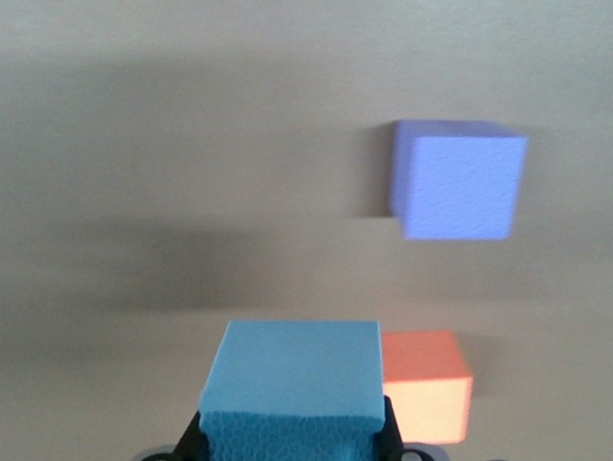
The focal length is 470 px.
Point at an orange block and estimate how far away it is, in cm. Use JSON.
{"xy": [427, 374], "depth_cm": 32.8}
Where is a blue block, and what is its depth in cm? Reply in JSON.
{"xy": [457, 169], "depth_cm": 25.7}
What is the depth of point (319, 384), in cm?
15.2
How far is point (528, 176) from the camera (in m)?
0.323
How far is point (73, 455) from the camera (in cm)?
41.5
